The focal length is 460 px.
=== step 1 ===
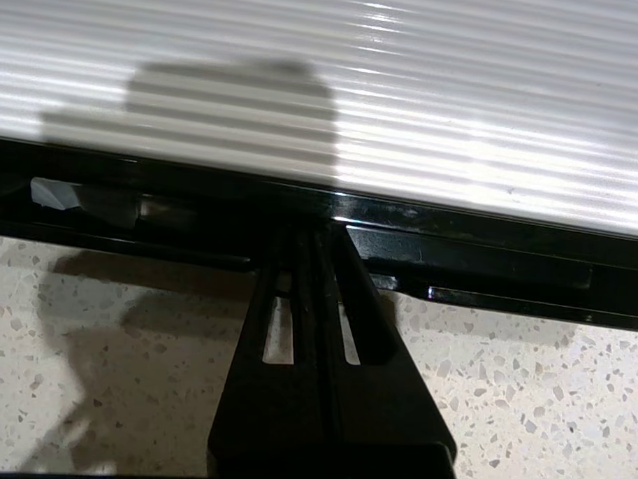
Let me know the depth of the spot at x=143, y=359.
Maybe 170 millimetres.

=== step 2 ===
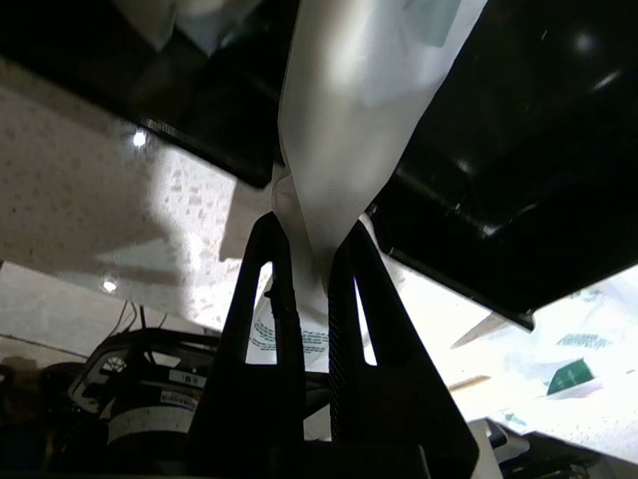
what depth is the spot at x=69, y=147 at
That's 141 millimetres.

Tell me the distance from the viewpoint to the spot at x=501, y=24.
Somewhere near 152 millimetres.

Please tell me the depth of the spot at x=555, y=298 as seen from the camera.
Approximately 174 millimetres.

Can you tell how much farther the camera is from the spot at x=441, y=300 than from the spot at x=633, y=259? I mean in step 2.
77 millimetres farther.

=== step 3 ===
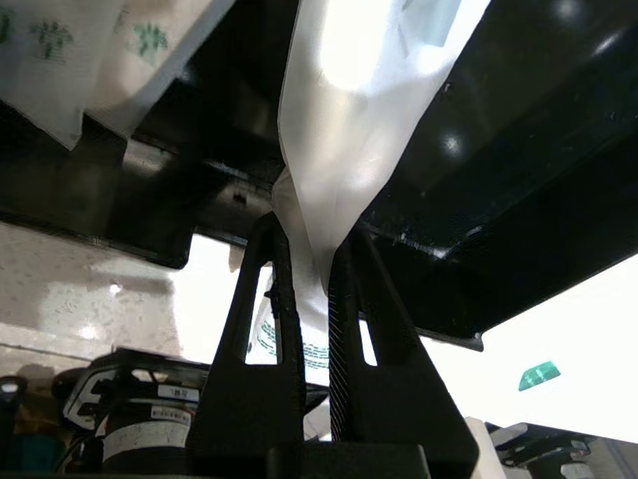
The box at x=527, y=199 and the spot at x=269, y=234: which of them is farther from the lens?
Farther: the box at x=527, y=199

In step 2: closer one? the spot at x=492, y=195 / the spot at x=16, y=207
The spot at x=16, y=207 is the nearer one.

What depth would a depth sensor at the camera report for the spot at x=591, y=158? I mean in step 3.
Its depth is about 168 millimetres.

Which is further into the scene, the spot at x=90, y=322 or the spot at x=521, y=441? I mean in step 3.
That's the spot at x=521, y=441.

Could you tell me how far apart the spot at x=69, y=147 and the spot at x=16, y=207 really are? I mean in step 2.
Estimated: 37 millimetres.

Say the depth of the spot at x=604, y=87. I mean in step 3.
153 millimetres or so.

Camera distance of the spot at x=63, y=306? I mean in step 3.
It's 185 millimetres away.

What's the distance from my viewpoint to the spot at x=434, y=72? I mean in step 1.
Estimated at 111 millimetres.

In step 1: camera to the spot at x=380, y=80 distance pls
The spot at x=380, y=80 sits about 110 millimetres away.

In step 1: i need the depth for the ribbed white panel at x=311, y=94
Close to 108 millimetres.

